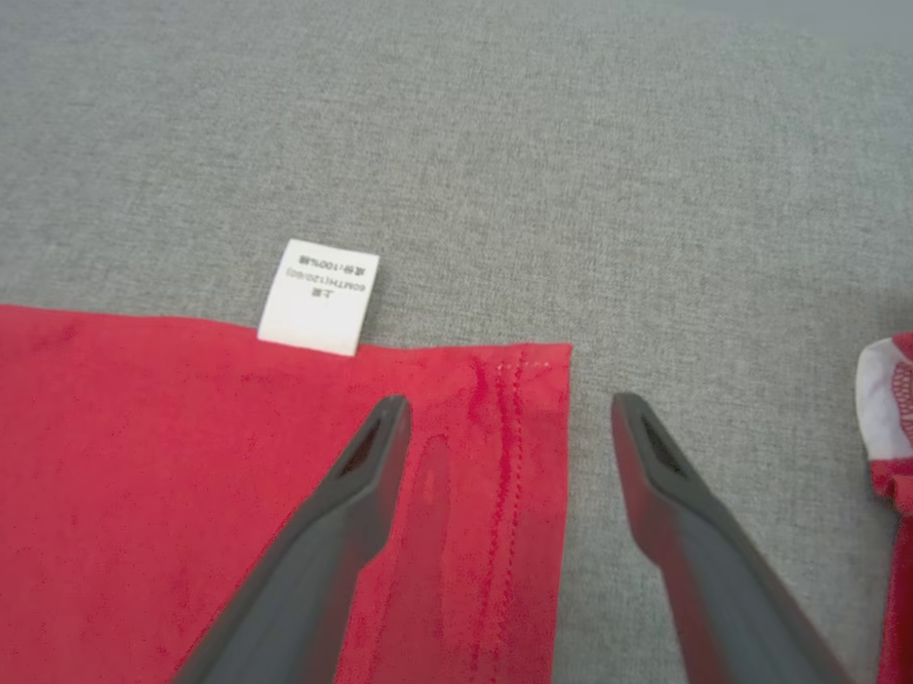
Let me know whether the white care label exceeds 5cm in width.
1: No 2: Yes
1
